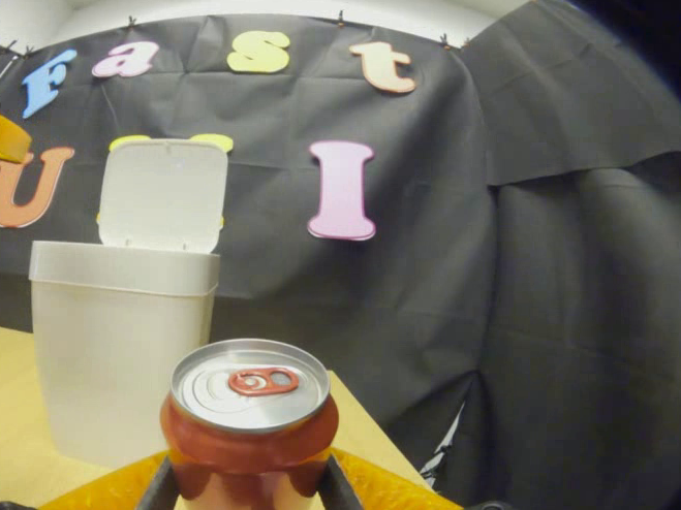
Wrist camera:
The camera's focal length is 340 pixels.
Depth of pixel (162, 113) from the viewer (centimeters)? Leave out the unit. 78.3
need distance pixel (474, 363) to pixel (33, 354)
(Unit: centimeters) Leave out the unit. 114.5
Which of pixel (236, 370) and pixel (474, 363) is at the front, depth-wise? pixel (236, 370)
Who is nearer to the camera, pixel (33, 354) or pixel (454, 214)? pixel (33, 354)
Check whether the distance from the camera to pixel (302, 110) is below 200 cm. Yes.
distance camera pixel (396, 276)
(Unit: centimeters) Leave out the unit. 84.6
